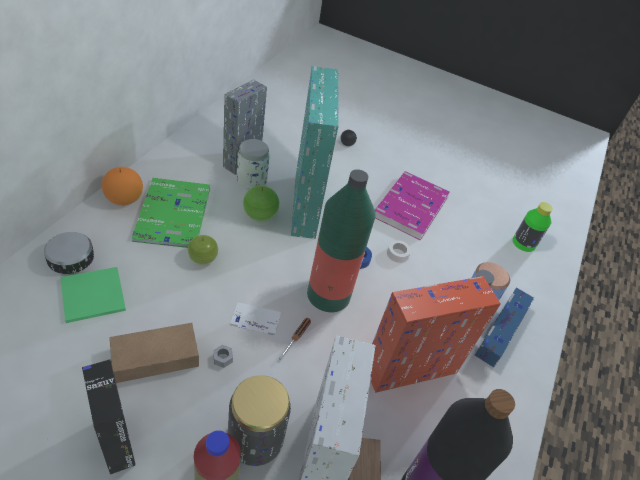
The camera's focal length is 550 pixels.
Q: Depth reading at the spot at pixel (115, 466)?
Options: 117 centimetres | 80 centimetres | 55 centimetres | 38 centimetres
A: 80 centimetres
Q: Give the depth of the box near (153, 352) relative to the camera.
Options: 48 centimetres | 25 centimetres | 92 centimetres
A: 92 centimetres
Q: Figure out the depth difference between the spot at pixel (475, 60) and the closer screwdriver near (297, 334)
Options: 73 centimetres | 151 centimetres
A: 73 centimetres
